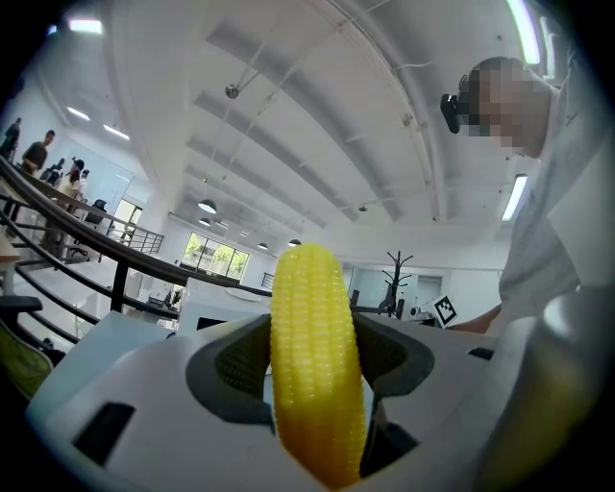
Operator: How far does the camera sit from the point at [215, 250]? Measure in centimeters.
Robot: Depth: 650.8 centimeters.
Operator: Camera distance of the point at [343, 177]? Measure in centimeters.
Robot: 335.8 centimeters.
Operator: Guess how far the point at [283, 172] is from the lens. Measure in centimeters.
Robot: Somewhere near 371.2 centimeters.
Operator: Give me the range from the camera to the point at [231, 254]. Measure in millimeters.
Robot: Maybe 6855 millimeters.
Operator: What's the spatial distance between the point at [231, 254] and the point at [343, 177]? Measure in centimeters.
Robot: About 629.3 centimeters.
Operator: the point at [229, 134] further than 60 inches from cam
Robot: Yes.
